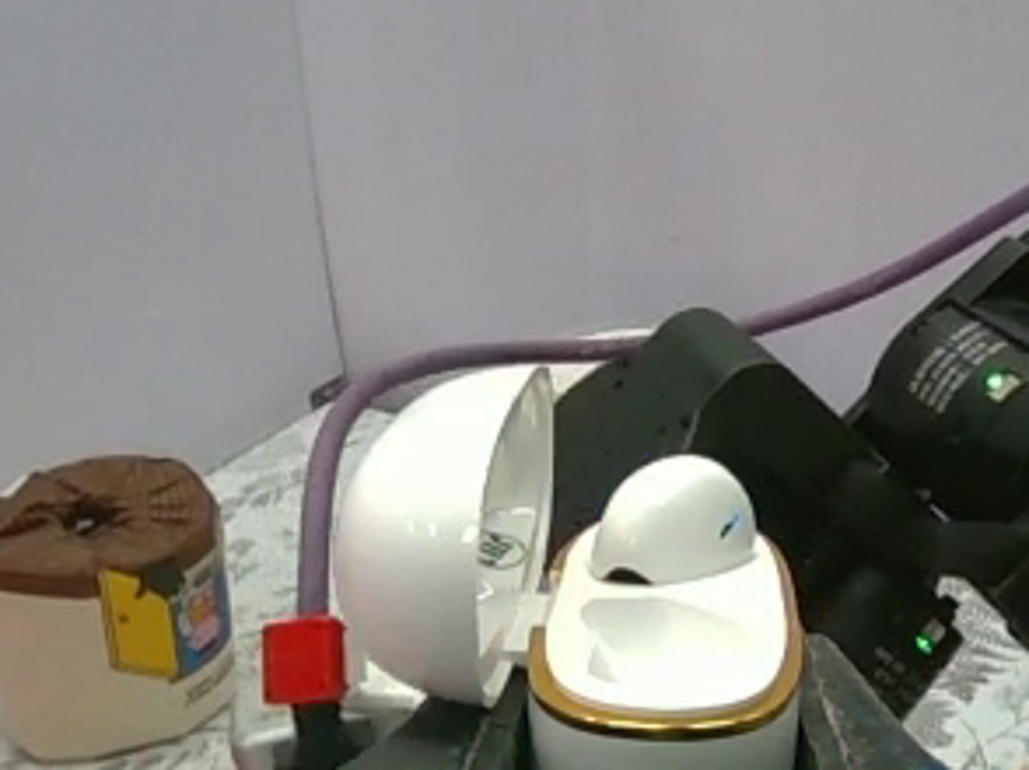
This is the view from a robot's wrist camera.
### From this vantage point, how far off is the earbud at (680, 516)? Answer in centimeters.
13.0 centimeters

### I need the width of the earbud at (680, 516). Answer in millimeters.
15 millimeters

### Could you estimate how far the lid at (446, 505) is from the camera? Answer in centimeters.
10.4 centimeters

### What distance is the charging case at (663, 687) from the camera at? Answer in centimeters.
10.8 centimeters

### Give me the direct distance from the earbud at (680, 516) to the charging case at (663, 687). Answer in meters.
0.026 meters

